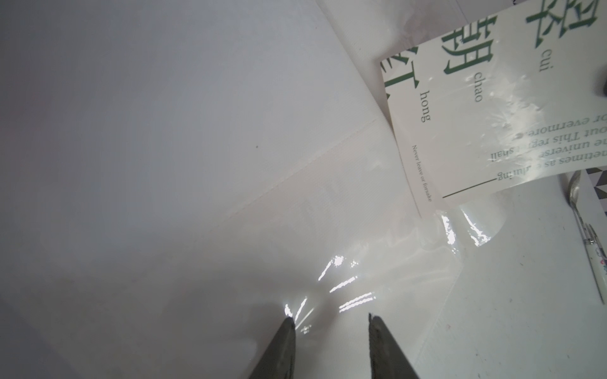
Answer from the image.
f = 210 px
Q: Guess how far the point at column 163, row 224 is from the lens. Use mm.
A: 95
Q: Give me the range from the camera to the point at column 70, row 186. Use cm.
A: 8.4
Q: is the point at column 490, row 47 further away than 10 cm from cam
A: Yes.
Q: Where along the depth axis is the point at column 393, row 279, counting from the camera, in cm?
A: 14.1
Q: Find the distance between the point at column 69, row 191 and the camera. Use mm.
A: 84
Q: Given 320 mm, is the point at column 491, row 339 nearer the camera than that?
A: Yes.
